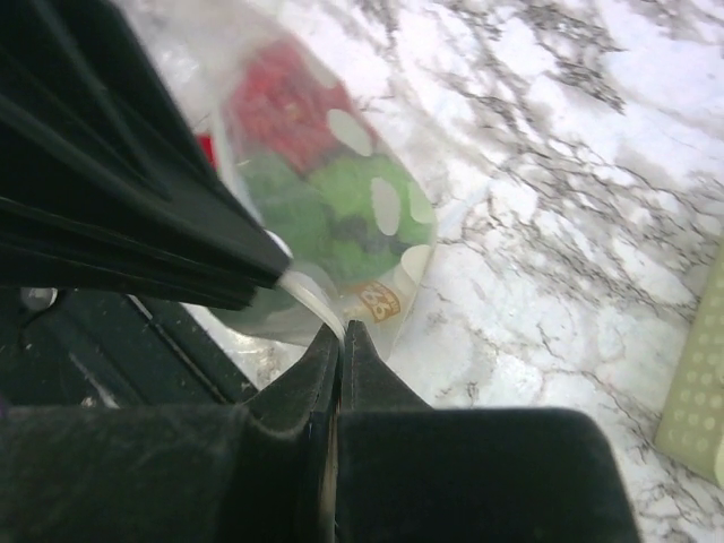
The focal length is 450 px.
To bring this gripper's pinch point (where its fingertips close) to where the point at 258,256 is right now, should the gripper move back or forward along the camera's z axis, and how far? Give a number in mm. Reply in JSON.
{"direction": "back", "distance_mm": 38}

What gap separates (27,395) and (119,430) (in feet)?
1.39

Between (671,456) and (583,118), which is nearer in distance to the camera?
(671,456)

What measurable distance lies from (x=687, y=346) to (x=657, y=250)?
0.08 m

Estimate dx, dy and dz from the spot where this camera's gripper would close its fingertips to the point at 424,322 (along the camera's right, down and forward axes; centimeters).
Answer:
(5.4, 2.0, 20.7)

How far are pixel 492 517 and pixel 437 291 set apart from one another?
333 mm

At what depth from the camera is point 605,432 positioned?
0.34 metres

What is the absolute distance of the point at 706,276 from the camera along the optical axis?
0.35 m

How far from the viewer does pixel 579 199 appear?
1.189ft

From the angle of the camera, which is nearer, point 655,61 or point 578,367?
point 578,367

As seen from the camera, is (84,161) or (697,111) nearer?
(84,161)

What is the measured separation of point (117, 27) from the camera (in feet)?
0.33

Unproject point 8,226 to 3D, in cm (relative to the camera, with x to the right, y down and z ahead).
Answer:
(-6.1, -0.8, 7.5)

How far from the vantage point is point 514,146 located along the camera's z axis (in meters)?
0.37

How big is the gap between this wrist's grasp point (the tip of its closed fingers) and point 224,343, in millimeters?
240

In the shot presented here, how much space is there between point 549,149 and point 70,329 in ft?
1.40

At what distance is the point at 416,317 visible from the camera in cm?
35.7

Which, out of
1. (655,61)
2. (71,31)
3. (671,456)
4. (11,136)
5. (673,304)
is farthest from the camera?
(655,61)

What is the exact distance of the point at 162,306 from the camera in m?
0.37

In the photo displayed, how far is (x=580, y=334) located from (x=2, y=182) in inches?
14.44

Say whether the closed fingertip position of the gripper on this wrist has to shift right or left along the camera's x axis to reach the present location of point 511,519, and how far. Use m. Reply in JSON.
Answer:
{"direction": "right", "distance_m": 0.016}

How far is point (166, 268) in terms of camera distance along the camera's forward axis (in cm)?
9.7

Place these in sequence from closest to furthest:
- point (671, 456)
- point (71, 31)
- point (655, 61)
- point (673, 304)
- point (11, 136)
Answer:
1. point (11, 136)
2. point (71, 31)
3. point (671, 456)
4. point (673, 304)
5. point (655, 61)

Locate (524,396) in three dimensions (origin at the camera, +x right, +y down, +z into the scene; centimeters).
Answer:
(12.5, 9.6, 34.6)

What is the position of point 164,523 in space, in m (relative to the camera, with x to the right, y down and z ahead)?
(-0.013, 0.017, 0.029)

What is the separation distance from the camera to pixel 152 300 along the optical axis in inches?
14.61

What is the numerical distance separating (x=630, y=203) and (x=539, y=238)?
0.08 metres
